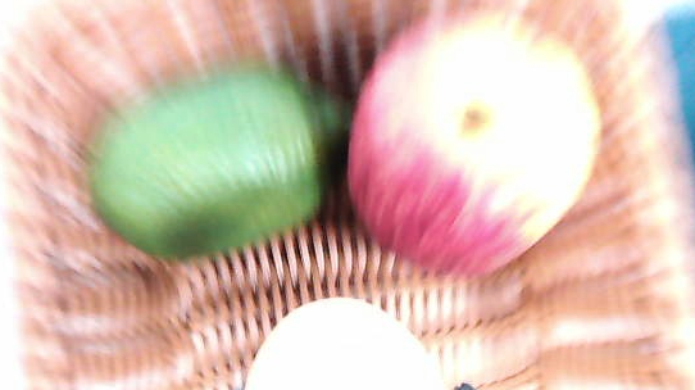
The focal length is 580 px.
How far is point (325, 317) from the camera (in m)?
0.12
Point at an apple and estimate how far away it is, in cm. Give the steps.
Location: (476, 122)
Edge pixels: (361, 89), (576, 196)
Size in pixels = sqrt((576 - 361)^2 + (196 - 89)^2) = 240 px
Physical size ≈ 6.9 cm
Depth = focal length * physical size / size in pixels = 580 * 6.9 / 240 = 16.7 cm
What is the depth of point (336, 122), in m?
0.19
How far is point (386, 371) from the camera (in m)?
0.11
